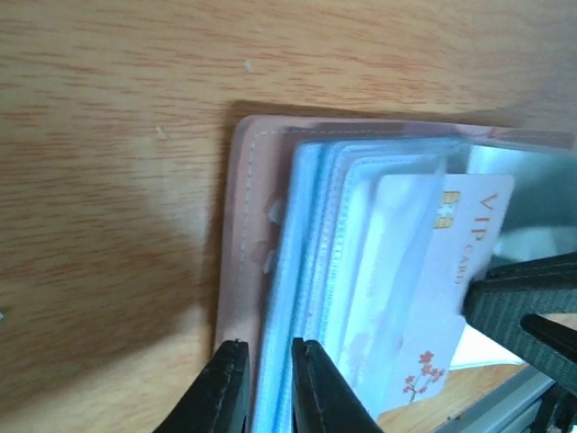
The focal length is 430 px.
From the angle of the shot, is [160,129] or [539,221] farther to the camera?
[539,221]

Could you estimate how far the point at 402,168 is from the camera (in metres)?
0.112

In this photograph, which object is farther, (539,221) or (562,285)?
(539,221)

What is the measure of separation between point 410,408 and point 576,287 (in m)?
0.108

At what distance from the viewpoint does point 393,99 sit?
0.123 m

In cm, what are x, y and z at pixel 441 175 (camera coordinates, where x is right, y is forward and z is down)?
(4.3, 12.1, -1.1)

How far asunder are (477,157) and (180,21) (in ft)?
0.335

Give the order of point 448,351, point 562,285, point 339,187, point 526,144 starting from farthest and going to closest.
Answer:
point 526,144
point 448,351
point 562,285
point 339,187

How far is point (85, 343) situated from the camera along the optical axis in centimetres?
8.8

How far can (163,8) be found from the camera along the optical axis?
0.075m

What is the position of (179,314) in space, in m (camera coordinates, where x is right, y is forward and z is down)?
(-0.026, 0.101, 0.023)

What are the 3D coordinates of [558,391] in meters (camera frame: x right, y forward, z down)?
(0.222, 0.362, 0.144)

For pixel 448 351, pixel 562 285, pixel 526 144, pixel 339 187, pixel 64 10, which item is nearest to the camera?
pixel 64 10

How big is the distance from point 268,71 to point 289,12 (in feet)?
0.043

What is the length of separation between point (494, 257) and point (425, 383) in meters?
0.051

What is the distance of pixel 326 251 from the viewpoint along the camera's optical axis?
0.349ft

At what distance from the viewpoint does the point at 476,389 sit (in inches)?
10.18

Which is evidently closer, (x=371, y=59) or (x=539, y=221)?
(x=371, y=59)

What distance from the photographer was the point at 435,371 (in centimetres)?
15.5

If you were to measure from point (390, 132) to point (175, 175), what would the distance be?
2.67 inches

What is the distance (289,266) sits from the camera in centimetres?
10.5

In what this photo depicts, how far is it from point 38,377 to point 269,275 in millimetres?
56

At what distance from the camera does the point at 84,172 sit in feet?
0.250
